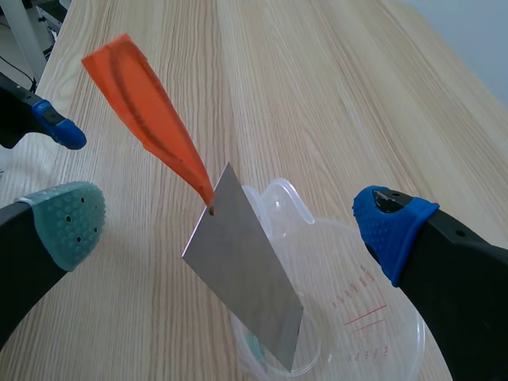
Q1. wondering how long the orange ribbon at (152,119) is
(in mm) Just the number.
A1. 60

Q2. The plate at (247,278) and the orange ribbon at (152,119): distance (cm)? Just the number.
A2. 8.6

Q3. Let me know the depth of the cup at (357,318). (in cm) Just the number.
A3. 19.6

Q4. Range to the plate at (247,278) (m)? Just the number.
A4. 0.145

